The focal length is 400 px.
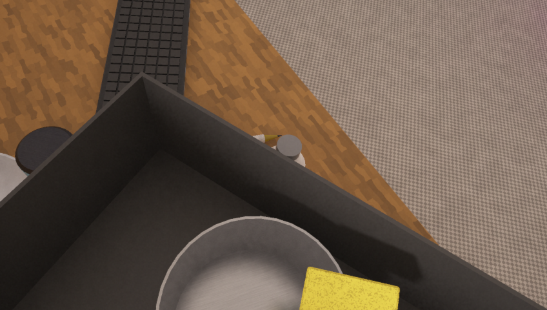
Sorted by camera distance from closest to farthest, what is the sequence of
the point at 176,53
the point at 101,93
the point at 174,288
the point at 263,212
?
the point at 174,288 < the point at 263,212 < the point at 101,93 < the point at 176,53

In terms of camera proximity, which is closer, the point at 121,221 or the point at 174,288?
the point at 174,288

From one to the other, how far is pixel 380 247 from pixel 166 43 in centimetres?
49.0

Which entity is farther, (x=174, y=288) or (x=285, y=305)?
(x=285, y=305)

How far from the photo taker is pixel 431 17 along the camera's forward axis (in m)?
2.08

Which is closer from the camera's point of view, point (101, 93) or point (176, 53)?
point (101, 93)

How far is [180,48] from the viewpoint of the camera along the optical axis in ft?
2.29

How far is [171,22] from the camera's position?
2.385 ft

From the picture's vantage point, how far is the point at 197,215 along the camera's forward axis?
570 millimetres

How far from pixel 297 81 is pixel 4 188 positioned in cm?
47.4

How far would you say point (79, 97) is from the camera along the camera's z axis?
2.121 ft

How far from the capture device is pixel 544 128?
1794 millimetres

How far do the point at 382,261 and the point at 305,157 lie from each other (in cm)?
21.0

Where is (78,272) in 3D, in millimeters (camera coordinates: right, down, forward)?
(-248, 150, 514)

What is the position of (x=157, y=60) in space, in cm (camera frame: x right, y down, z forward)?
(-19.6, -16.0, 68.4)

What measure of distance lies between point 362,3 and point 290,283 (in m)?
1.85

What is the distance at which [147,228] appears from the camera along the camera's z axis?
0.55 meters

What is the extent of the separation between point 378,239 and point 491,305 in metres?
0.13

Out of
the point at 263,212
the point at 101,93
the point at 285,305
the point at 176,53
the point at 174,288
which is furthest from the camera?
the point at 176,53

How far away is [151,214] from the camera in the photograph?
0.56 metres

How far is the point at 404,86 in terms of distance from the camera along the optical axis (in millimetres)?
1818

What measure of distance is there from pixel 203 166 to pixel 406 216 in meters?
0.31

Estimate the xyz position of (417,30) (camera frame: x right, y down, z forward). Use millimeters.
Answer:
(719, -622, 2015)
